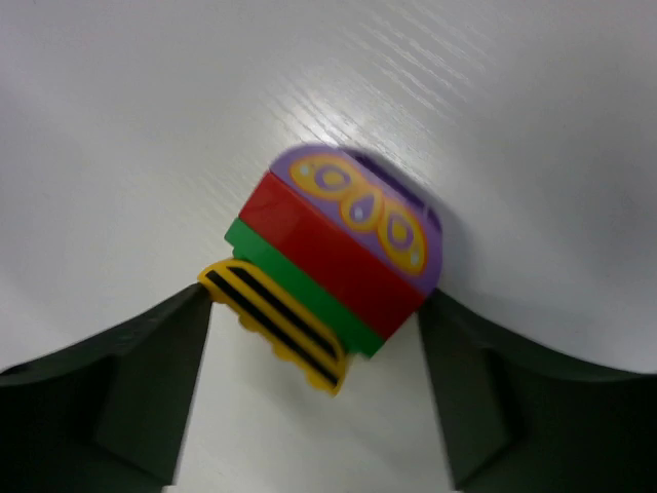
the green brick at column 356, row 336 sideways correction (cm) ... right: 1.4
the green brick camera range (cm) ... 12.2
